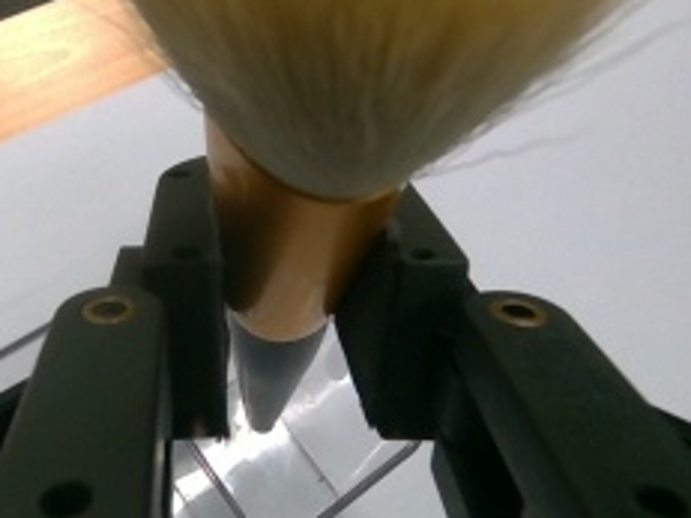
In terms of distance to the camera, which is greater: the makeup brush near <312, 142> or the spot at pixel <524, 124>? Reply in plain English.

For the makeup brush near <312, 142> versus the spot at pixel <524, 124>, the deeper object is the spot at pixel <524, 124>.

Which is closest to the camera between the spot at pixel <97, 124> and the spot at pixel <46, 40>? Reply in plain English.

Of the spot at pixel <97, 124> and the spot at pixel <46, 40>, the lower depth value goes to the spot at pixel <97, 124>.

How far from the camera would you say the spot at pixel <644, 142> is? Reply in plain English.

The camera is separated from the spot at pixel <644, 142> by 327 mm.

